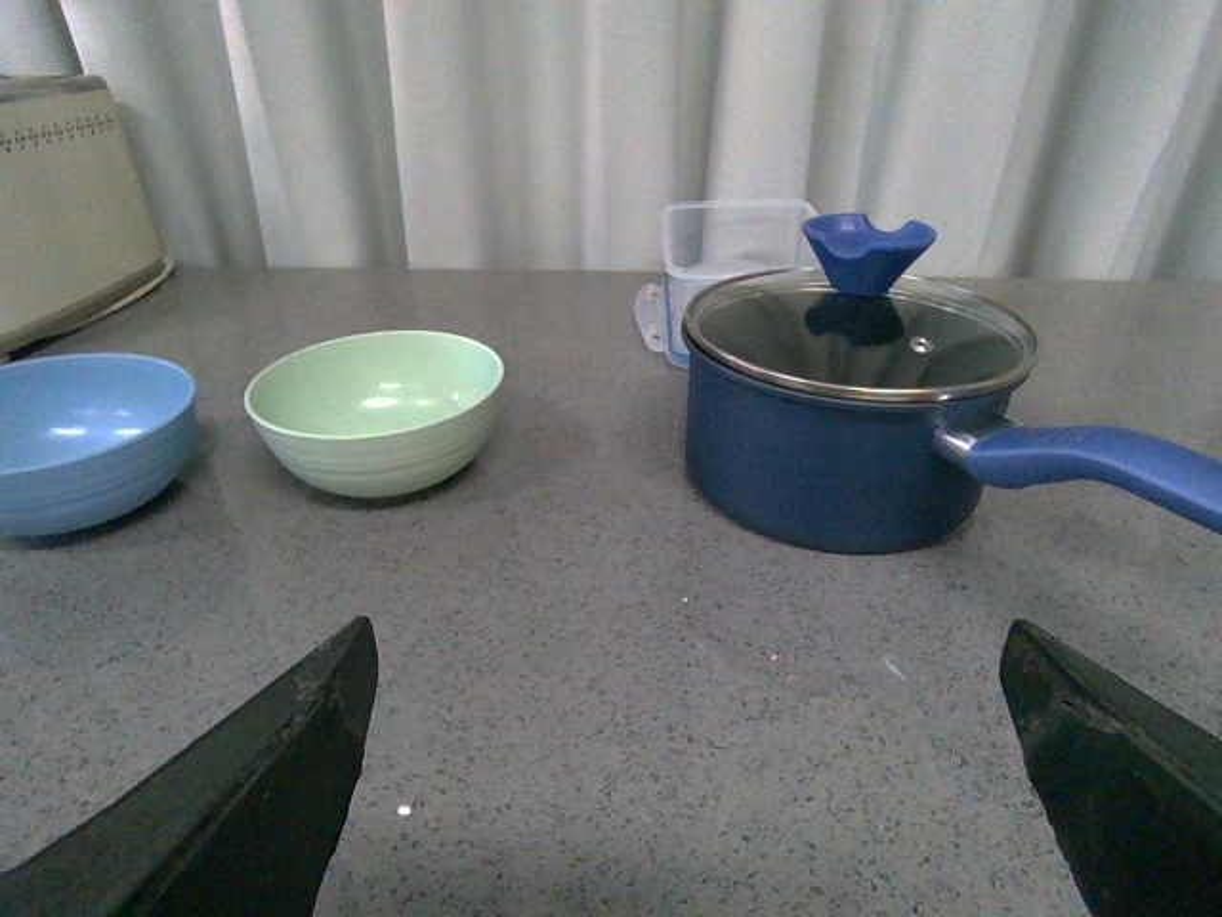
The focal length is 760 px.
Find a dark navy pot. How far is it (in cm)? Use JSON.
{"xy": [860, 409], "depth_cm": 31.6}
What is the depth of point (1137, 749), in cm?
7.7
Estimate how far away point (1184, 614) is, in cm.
32.7
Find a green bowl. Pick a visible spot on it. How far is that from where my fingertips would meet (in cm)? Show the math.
Where the fingertips would meet: at (671, 638), depth ≈ 10.0 cm
Green bowl: at (377, 409), depth ≈ 46.7 cm
Ahead = object depth − fingertip depth = 46.7 − 10.0 = 36.7 cm
Right of the fingertips ≈ -15.2 cm
Down from the fingertips ≈ -5.8 cm
Total distance = √(ahead² + right² + down²) = √(36.7² + (-15.2)² + (-5.8)²) = 40.1 cm
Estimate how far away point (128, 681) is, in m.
0.298
